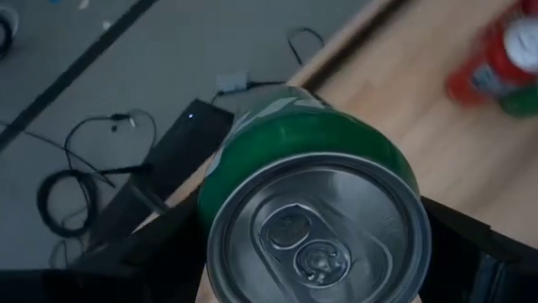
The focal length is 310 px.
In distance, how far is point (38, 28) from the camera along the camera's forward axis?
151.9cm

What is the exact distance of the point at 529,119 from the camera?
41.2 cm

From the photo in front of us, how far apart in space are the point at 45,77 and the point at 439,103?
1.730 m

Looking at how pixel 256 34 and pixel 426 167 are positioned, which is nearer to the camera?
pixel 426 167

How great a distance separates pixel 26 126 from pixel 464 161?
177.8 cm

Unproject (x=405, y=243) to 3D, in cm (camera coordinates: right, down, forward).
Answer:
(3.5, 2.4, 7.9)

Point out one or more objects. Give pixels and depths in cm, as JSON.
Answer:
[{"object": "green soda can", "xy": [308, 208], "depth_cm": 7.6}]

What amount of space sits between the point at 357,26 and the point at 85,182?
1366 millimetres

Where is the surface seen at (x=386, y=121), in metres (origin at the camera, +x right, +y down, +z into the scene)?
(0.166, -0.043, 0.431)

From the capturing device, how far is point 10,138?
4.752ft

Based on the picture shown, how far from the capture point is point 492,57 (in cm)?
32.2

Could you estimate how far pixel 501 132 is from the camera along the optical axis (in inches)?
16.27

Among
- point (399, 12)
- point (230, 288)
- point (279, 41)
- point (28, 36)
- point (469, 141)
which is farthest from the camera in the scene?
point (28, 36)

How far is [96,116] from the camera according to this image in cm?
141.2

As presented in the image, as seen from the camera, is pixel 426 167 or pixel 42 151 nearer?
pixel 426 167

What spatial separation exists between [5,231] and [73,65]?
33.04 inches

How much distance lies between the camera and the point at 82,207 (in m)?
1.348

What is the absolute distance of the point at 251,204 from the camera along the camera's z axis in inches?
3.02
